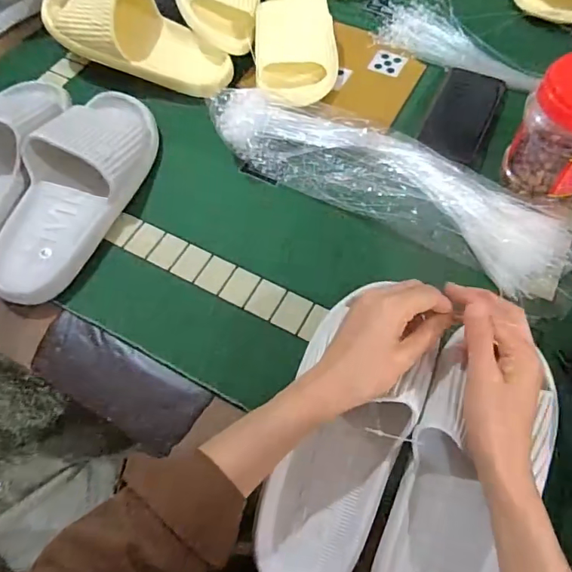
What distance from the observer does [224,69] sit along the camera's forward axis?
2.124 ft

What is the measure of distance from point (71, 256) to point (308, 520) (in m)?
0.356

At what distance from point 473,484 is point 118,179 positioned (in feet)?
1.510

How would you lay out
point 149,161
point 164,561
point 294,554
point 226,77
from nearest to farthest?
point 164,561, point 294,554, point 149,161, point 226,77

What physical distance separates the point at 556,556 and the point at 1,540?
590mm

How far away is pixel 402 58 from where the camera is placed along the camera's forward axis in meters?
0.661

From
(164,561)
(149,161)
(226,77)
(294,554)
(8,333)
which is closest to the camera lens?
(164,561)

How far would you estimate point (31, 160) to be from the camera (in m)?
0.555

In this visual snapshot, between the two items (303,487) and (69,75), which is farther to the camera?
(69,75)

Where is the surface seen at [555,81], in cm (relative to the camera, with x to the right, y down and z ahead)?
(24.6, -18.7, 42.4)

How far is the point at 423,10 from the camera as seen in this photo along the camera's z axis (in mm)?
686

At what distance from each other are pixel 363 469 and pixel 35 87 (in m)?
0.629

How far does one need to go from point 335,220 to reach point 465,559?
33.6cm

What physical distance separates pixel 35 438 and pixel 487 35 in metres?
0.857

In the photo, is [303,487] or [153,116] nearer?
[303,487]

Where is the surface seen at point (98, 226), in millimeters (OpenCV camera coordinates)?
(-205, -65, 542)

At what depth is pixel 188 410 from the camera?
17.76 inches

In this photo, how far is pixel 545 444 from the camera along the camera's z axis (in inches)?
15.33

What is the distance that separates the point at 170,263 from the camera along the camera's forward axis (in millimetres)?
527

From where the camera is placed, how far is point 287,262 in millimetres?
513

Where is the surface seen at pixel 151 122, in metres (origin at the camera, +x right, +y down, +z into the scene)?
(-0.167, -0.204, 0.608)

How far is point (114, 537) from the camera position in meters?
0.331
